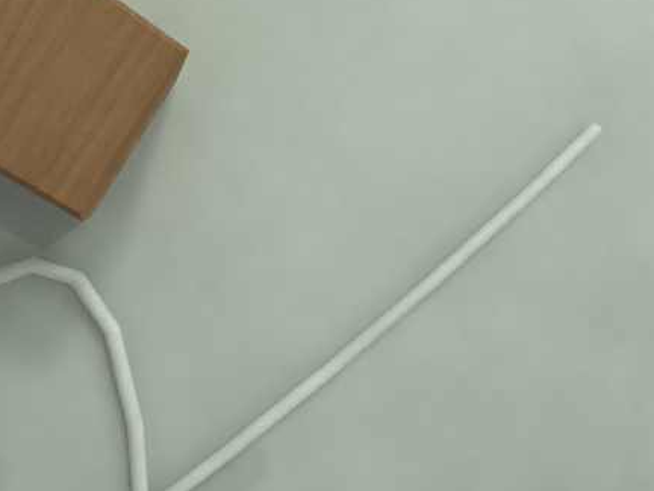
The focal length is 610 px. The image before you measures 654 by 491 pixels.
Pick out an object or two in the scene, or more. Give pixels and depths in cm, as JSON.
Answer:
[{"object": "block", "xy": [35, 71], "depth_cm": 11.0}]

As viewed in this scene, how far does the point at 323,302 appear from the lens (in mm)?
173

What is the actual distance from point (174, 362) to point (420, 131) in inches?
3.74

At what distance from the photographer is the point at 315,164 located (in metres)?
0.17

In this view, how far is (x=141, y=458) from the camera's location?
15.7 cm

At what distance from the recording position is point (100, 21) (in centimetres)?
11.3

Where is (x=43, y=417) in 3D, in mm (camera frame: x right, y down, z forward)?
(-74, 45, 152)

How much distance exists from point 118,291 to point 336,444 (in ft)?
0.26

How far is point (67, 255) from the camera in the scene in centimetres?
15.1

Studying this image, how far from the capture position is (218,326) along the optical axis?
16.4 centimetres

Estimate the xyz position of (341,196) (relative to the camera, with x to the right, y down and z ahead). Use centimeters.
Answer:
(0.4, -1.4, 17.2)

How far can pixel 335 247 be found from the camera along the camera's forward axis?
0.567 feet

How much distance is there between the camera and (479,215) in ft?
0.61
